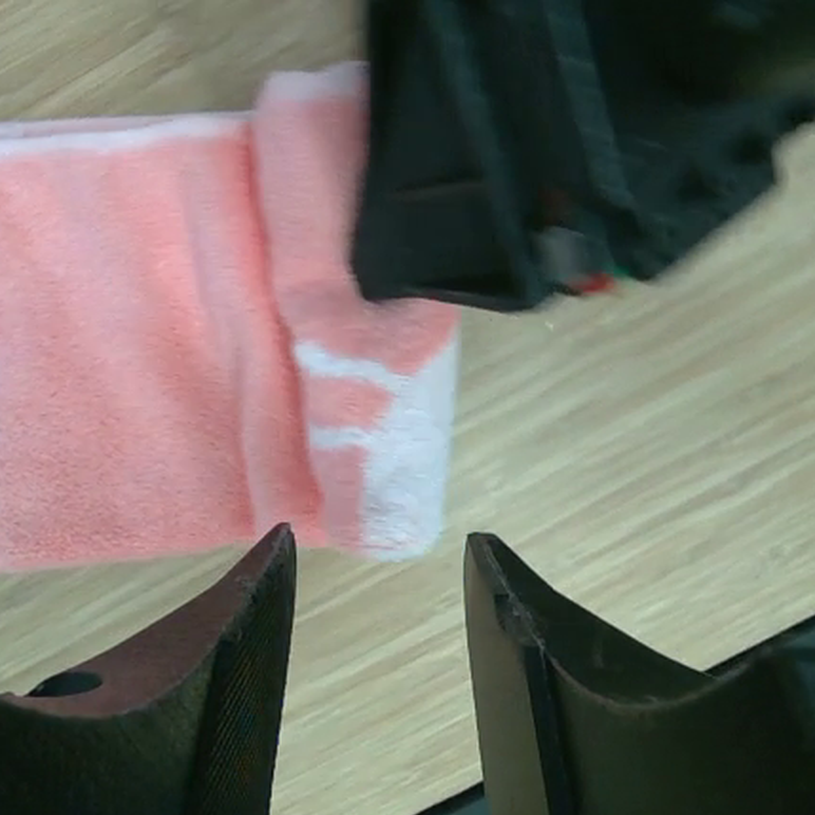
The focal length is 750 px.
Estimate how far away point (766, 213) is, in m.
0.244
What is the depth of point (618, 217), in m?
0.114
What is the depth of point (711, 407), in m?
0.259
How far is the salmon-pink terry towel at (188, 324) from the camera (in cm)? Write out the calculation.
Physical span ≈ 13.0 cm
Edges: (159, 118), (220, 543)
Span in the image = √((220 - 159)² + (543 - 118)²) = 429 px
Distance from the camera = focal length × physical span / span in the image = 750 × 13.0 / 429 = 22.7 cm
